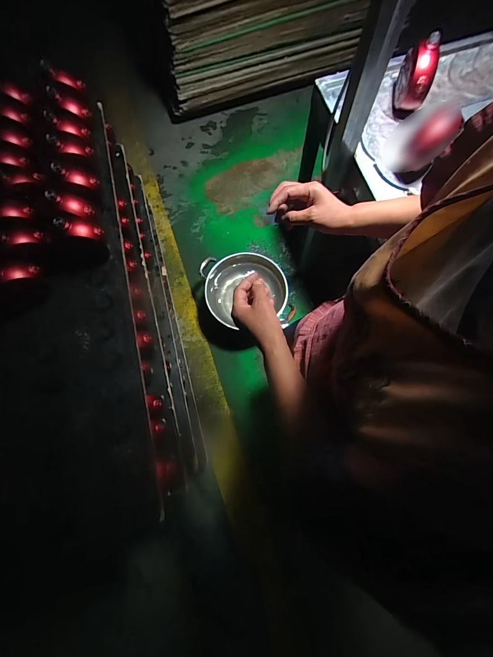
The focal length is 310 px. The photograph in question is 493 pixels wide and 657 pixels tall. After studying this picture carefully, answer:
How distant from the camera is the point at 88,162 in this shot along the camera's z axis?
873 mm

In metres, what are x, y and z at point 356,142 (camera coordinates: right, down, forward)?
(0.263, -0.446, 0.747)

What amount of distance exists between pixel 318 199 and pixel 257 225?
3.737 feet

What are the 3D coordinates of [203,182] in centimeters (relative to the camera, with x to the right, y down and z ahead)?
(-22.8, -77.8, 166.2)

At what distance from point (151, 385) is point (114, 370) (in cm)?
17.6

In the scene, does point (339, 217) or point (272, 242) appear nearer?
point (339, 217)

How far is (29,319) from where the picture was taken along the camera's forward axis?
775 mm

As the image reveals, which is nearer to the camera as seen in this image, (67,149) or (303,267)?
(67,149)

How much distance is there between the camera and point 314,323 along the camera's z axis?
1.959ft

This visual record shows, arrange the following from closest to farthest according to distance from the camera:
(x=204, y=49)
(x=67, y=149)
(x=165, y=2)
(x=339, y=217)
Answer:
(x=339, y=217)
(x=67, y=149)
(x=165, y=2)
(x=204, y=49)

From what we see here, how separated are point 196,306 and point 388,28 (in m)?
1.121

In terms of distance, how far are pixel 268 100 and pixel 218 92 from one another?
0.981 feet

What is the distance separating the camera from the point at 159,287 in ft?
3.969

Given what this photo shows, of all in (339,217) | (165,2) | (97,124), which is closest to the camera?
(339,217)

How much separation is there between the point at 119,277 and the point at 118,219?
0.652ft

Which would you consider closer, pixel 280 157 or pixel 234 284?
pixel 234 284

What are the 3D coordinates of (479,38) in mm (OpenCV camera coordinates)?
(661, -820, 882)

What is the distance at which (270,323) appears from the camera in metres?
0.490

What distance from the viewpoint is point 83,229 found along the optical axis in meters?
0.735

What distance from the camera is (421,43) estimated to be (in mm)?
716

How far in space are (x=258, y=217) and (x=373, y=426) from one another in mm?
1481

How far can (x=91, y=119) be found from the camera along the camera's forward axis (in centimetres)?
87.1

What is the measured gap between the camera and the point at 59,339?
31.09 inches
